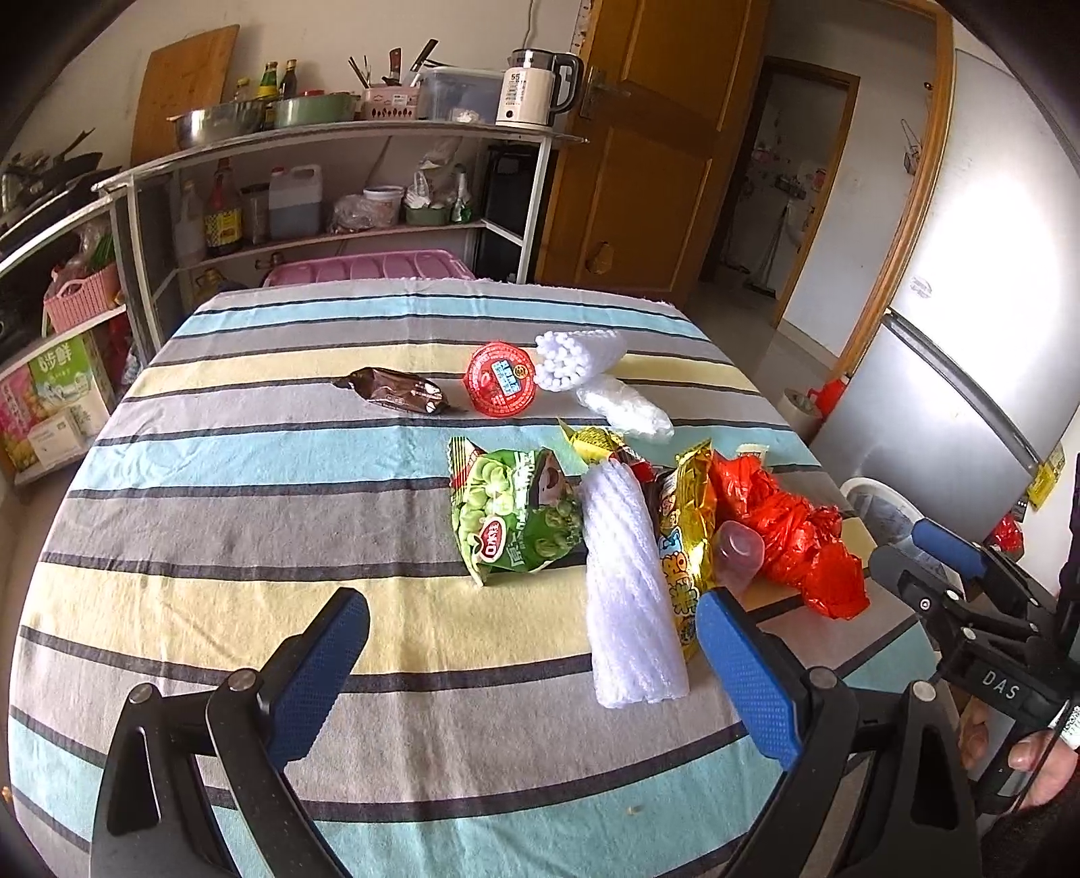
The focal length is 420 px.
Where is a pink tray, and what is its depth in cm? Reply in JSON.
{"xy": [399, 263], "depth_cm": 94.8}
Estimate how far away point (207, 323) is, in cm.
29.4
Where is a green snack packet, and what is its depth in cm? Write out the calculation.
Position in the image: (515, 510)
Edge pixels: (500, 450), (529, 571)
Size in the image = √((529 - 500)² + (571 - 450)²) = 124 px
True size ≈ 5.3 cm
Depth = focal length × true size / size in the image = 420 × 5.3 / 124 = 18.0 cm
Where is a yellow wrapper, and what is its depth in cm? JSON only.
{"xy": [688, 498], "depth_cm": 17.8}
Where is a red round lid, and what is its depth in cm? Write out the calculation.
Position in the image: (500, 373)
Edge pixels: (484, 346), (518, 413)
Size in the image = √((518 - 484)² + (413 - 346)²) = 75 px
True size ≈ 4.7 cm
Depth = focal length × true size / size in the image = 420 × 4.7 / 75 = 26.3 cm
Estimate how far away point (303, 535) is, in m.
0.173
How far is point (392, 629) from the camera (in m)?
0.151
